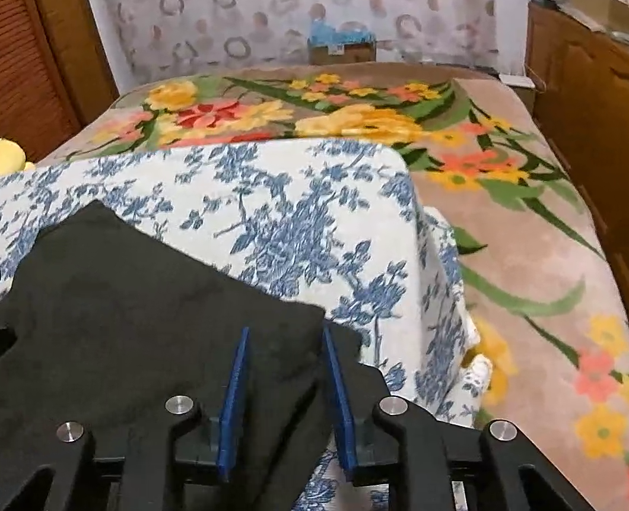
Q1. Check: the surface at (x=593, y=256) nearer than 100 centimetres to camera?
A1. Yes.

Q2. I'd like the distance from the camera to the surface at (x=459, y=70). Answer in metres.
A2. Approximately 1.129 metres.

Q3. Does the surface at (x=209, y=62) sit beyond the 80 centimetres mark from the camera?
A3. Yes.

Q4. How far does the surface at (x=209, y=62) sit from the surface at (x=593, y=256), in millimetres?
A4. The distance is about 1947 millimetres.

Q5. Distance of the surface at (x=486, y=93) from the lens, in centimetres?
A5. The camera is 98.6 centimetres from the surface at (x=486, y=93).

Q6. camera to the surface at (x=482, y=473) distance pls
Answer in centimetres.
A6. It's roughly 6.4 centimetres from the lens.

